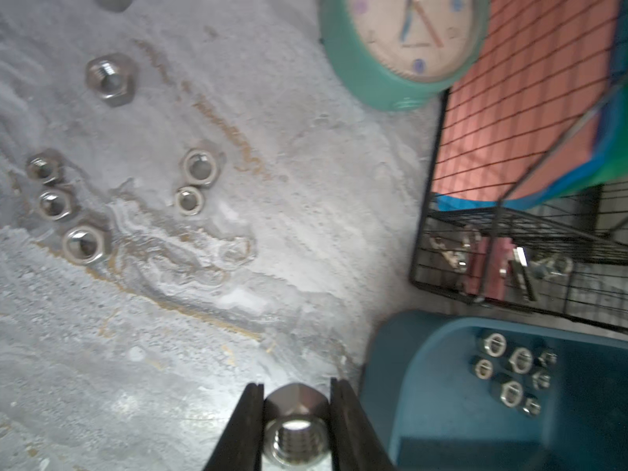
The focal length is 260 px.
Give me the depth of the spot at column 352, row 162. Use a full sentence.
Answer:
Relative to the camera, the spot at column 352, row 162 sits at a depth of 220 mm.
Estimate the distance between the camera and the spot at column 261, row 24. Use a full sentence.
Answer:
The distance from the camera to the spot at column 261, row 24 comes out to 198 mm.
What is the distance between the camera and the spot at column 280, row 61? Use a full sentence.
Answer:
Along the camera's viewing axis, the spot at column 280, row 61 is 202 mm out.
